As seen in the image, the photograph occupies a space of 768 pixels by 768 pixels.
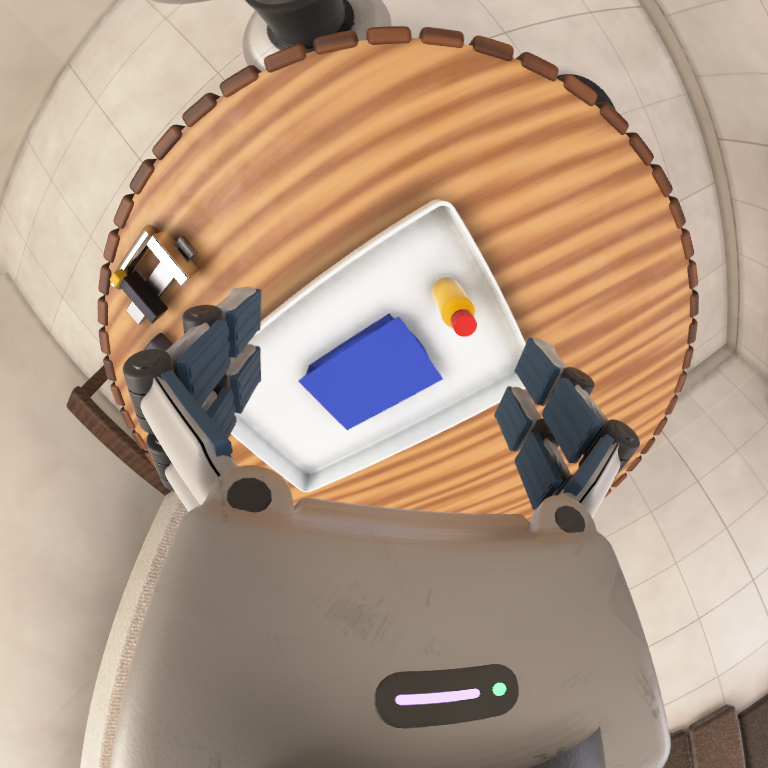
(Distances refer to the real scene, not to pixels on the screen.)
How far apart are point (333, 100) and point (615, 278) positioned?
1.570 ft

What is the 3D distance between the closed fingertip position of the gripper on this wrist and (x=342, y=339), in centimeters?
33.7

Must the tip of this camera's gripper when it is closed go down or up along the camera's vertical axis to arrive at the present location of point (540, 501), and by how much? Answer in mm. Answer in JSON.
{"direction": "down", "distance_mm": 58}

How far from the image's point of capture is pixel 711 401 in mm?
1194

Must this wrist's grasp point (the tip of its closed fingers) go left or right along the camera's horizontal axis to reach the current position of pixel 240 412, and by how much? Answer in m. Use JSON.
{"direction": "left", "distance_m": 0.064}

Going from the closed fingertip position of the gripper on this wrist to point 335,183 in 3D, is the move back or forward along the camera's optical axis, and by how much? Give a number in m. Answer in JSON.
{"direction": "forward", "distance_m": 0.205}

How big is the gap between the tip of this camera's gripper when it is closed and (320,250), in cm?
31.6

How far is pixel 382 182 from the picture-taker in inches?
13.95

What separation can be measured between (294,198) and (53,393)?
187.2 centimetres

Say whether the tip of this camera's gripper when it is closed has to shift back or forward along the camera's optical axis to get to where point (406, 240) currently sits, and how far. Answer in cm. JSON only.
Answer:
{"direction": "forward", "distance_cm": 24.6}

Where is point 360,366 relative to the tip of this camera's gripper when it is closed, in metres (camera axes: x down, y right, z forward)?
(-0.013, -0.036, 0.316)

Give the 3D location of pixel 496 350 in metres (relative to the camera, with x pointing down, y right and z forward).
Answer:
(-0.052, 0.174, 0.486)

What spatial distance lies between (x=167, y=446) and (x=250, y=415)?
1.751 ft

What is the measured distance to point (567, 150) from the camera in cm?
31.3

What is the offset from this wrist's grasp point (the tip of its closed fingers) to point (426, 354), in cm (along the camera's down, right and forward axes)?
(-3.0, 5.8, 31.9)

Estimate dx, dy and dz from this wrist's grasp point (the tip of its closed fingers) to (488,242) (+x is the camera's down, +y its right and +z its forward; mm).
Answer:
(-177, 136, 248)

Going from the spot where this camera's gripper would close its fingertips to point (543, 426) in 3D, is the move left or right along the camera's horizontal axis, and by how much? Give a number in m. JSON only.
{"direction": "right", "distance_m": 0.067}

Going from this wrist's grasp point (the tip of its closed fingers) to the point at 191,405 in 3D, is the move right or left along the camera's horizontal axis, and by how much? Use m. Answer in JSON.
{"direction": "left", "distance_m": 0.046}

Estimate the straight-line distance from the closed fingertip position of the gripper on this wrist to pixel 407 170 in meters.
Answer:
0.320

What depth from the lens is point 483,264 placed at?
367 millimetres
